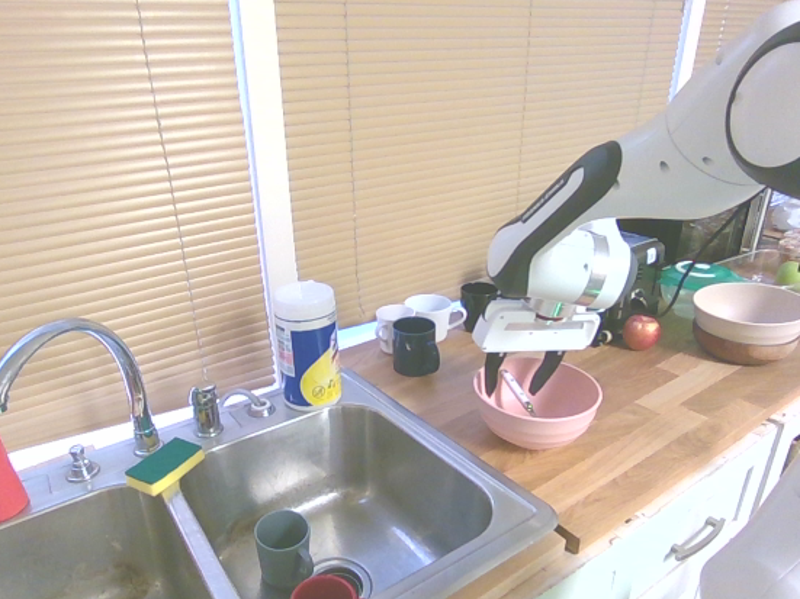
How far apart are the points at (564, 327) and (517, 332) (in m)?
0.081
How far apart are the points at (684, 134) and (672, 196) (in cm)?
5.9
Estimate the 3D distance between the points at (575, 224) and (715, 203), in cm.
12.6
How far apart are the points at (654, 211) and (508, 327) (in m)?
0.330
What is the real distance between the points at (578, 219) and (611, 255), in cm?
13.2
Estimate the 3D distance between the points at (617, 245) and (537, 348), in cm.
22.9
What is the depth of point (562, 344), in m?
0.895
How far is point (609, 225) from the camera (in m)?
0.729
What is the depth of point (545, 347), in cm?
88.9
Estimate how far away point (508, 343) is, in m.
0.865
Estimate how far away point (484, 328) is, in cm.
84.9
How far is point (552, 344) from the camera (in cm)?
88.9
